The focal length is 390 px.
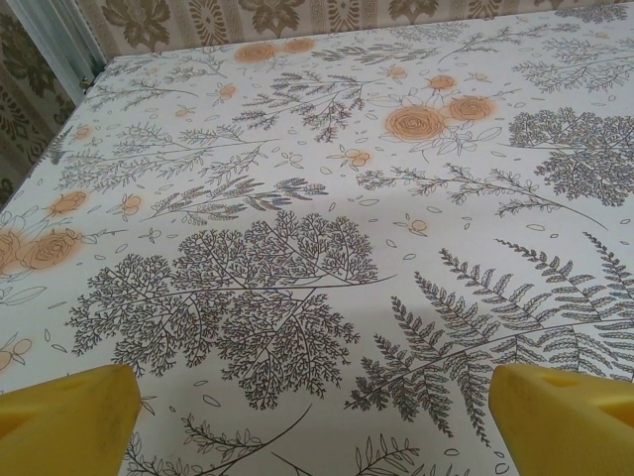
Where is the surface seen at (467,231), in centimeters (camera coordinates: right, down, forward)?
(7.7, -0.4, 20.1)

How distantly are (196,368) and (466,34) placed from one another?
34.5cm

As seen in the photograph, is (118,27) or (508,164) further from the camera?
(118,27)

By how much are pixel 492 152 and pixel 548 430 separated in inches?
7.55

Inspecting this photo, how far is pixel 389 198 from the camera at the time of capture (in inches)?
8.74

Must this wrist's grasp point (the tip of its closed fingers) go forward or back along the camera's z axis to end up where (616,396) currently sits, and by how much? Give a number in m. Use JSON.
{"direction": "back", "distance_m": 0.023}

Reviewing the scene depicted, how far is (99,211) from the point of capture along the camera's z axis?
0.242 metres

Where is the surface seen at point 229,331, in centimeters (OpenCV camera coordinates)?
(-4.2, 4.3, 17.9)

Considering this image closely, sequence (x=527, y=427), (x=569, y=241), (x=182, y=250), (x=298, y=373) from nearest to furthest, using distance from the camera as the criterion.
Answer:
(x=527, y=427) < (x=298, y=373) < (x=569, y=241) < (x=182, y=250)

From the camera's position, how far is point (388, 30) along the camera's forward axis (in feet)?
1.179

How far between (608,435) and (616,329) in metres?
0.122

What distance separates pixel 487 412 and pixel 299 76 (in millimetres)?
280

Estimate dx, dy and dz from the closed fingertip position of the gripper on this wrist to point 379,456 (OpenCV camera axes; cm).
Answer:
(2.0, 4.5, 4.7)

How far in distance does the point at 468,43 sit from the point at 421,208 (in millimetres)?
201

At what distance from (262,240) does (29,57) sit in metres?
0.327

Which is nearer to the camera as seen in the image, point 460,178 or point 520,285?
point 520,285

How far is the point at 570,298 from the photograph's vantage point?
0.171 metres

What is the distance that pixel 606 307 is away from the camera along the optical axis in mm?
167

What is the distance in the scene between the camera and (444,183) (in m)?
0.225

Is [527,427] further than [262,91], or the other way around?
[262,91]

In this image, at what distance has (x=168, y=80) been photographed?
343 mm

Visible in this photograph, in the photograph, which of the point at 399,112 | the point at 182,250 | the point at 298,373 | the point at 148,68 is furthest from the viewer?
the point at 148,68

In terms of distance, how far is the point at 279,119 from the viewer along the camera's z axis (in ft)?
0.936

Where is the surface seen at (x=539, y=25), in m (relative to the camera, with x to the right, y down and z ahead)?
(0.192, -0.187, 0.334)

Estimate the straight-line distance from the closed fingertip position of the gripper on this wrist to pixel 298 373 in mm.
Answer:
74

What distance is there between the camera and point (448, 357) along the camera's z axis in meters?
0.161

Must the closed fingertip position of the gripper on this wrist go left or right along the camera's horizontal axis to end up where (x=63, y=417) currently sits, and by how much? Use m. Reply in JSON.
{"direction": "left", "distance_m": 0.048}
